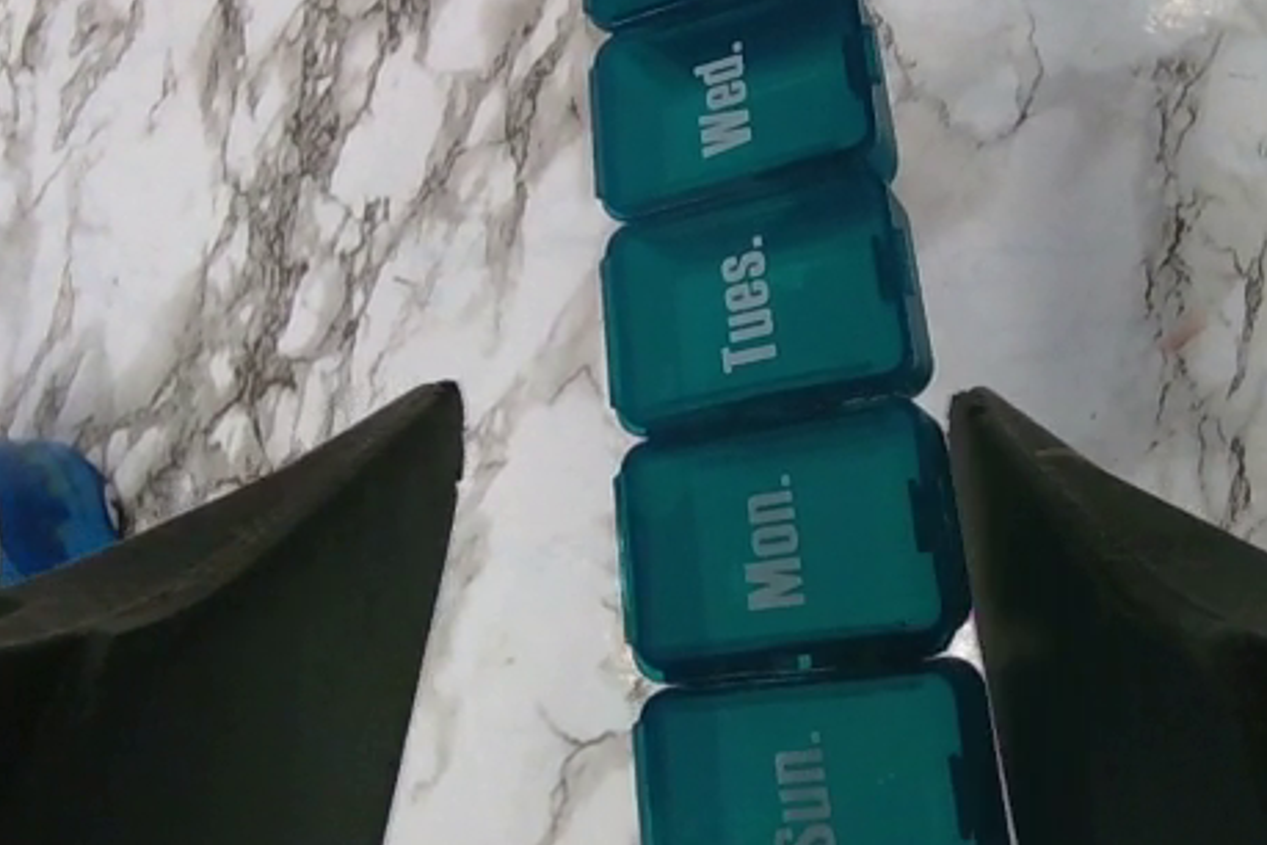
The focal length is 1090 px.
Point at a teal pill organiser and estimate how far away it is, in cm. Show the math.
Pixel: (818, 802)
Edges: (642, 821), (997, 791)
Span in pixels = sqrt((997 - 642)**2 + (821 - 791)**2) = 356 px
Actual span ~ 3.8 cm
Distance = focal length * actual span / span in pixels = 1090 * 3.8 / 356 = 11.6 cm
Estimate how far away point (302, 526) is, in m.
0.099
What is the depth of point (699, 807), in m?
0.115
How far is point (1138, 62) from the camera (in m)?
0.278
